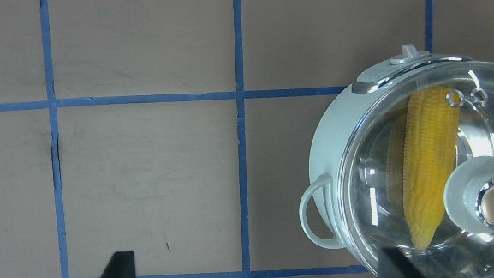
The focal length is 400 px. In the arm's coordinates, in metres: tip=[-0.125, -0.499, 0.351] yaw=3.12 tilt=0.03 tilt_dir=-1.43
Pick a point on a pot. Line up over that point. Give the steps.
Pot: at (394, 161)
Spot straight below the gripper: (233, 141)
Error right in the image ≈ 0.182 m
Error up in the image ≈ -0.017 m
Image right, in the arm's axes = (cos(yaw), sin(yaw)) = (cos(3.12), sin(3.12)) = (-1.000, 0.022)
Image up, in the arm's axes = (-sin(yaw), cos(yaw)) = (-0.022, -1.000)
Move = error right · image right + error up · image up = 0.182 · (-1.000, 0.022) + (-0.017) · (-0.022, -1.000) = (-0.182, 0.021) m
New position = tip + move = (-0.125, -0.499) + (-0.182, 0.021) = (-0.307, -0.478) m
Length of the move = √((-0.182)² + 0.021²) = 0.183 m
Already lined up (within 0.02 m)? 0.183 ≥ 0.02, so no
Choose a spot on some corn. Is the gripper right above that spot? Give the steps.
Corn: at (431, 119)
Spot straight below the gripper: (233, 141)
Error right in the image ≈ 0.206 m
Error up in the image ≈ 0.033 m
Image right, in the arm's axes = (cos(yaw), sin(yaw)) = (cos(3.12), sin(3.12)) = (-1.000, 0.022)
Image up, in the arm's axes = (-sin(yaw), cos(yaw)) = (-0.022, -1.000)
Move = error right · image right + error up · image up = 0.206 · (-1.000, 0.022) + 0.033 · (-0.022, -1.000) = (-0.207, -0.028) m
New position = tip + move = (-0.125, -0.499) + (-0.207, -0.028) = (-0.332, -0.527) m
Length of the move = √((-0.207)² + (-0.028)²) = 0.209 m
Lined up (within 0.02 m)? 0.209 ≥ 0.02, so no
